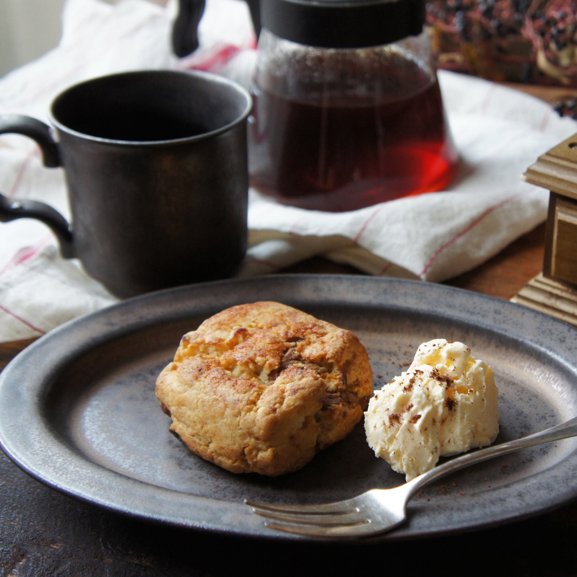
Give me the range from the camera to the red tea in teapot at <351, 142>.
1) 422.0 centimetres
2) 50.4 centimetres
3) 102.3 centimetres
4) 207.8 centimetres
2
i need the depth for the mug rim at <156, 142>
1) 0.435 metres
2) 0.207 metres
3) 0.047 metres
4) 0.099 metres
1
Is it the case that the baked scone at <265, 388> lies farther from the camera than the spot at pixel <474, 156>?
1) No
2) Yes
1
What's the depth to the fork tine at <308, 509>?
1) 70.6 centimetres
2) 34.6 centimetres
2
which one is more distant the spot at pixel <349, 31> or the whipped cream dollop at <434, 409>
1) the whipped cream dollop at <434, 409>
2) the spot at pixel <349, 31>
2
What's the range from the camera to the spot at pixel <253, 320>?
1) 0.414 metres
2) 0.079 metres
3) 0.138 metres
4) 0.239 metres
1
